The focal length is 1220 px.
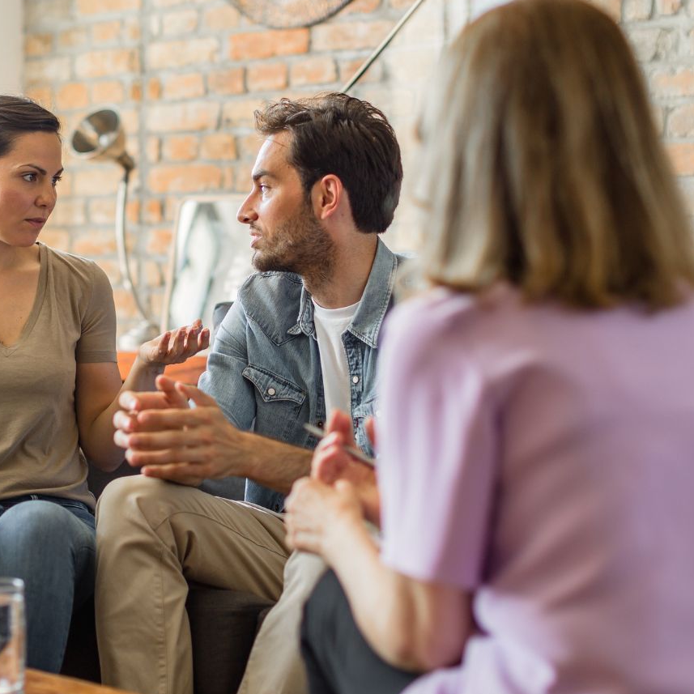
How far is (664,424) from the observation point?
88 cm

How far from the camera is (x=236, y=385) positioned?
6.75 feet

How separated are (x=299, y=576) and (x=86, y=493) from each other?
0.58 meters

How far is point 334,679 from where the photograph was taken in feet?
3.75

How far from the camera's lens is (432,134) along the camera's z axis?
97cm

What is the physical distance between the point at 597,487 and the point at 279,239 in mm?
1301

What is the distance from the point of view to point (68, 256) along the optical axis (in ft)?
7.15

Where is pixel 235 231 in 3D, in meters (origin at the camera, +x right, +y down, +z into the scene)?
(-0.32, -0.33, 3.44)

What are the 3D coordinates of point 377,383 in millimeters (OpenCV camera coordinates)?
(50, 59, 1974)

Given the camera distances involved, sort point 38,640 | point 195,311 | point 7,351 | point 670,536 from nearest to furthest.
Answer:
point 670,536 → point 38,640 → point 7,351 → point 195,311

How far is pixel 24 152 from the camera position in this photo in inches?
81.1

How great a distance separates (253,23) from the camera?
12.0 feet

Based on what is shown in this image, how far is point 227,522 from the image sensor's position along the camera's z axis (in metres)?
1.84

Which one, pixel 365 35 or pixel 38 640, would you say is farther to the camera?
pixel 365 35

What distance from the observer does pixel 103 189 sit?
398 centimetres

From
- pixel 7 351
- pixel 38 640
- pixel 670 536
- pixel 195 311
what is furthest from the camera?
pixel 195 311

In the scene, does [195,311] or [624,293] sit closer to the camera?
[624,293]

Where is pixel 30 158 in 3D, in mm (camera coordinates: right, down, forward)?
(-541, -322, 2065)

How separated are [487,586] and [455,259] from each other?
0.25 m

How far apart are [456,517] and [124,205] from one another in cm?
283

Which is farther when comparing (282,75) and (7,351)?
(282,75)

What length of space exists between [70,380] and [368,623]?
3.88ft

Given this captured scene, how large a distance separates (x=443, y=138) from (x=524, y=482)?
0.90 feet
